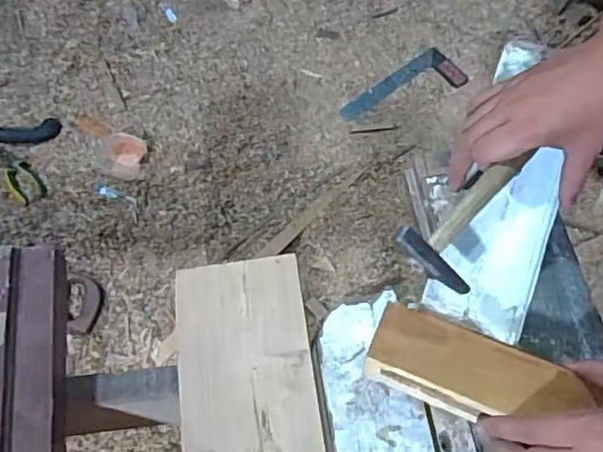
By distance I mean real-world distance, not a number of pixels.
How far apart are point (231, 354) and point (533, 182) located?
31.1cm

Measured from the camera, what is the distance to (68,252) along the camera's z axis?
3.844ft

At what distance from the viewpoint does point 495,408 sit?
444mm

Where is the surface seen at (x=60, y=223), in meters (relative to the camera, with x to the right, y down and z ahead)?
(-0.482, -0.006, 1.203)

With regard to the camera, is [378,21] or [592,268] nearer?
[592,268]

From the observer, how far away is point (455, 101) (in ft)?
4.415

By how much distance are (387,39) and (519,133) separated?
3.520 ft

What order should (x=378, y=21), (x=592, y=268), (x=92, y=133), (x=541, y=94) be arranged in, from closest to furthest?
(x=541, y=94) → (x=592, y=268) → (x=92, y=133) → (x=378, y=21)

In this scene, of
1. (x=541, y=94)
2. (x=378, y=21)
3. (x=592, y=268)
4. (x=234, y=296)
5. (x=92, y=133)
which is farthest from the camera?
(x=378, y=21)

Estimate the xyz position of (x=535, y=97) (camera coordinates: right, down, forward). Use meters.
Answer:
(0.184, -0.101, 0.446)

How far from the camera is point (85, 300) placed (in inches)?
44.77

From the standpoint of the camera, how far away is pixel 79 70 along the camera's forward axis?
141.6 centimetres

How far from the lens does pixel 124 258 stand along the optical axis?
118.2cm

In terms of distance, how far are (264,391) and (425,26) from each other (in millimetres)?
1213

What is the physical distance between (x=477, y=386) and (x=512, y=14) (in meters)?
1.294

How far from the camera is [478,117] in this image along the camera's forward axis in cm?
48.9

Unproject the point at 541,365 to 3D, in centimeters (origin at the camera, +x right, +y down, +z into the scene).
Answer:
(19.6, 11.4, 46.2)

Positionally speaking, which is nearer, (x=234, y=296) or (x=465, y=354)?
(x=465, y=354)

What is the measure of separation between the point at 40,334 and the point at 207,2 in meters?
1.185

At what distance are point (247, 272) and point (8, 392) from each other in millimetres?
225

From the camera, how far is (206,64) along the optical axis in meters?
1.418

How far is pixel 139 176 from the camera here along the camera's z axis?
1.275 meters

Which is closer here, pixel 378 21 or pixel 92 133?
pixel 92 133
